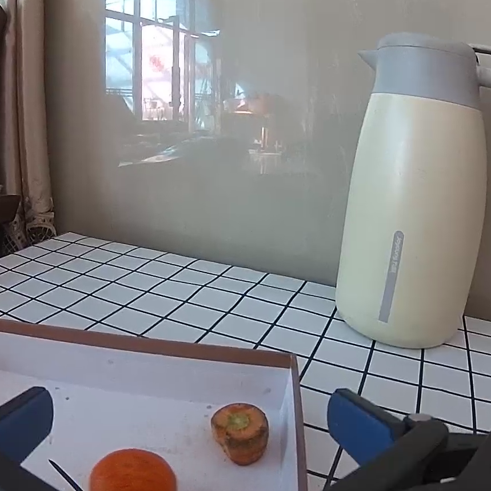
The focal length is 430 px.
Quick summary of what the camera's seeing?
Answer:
A gripper is over a shallow white box holding two orange items, on a white tiled-pattern surface with a cream jug behind it.
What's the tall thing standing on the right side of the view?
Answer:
A thermal jug
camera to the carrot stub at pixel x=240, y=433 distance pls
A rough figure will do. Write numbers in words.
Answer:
twenty-three centimetres
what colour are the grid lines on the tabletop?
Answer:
The grid lines are black.
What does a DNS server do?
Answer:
It translates domain names into IP addresses.
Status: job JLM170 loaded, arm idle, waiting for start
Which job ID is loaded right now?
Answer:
The loaded job is JLM170.
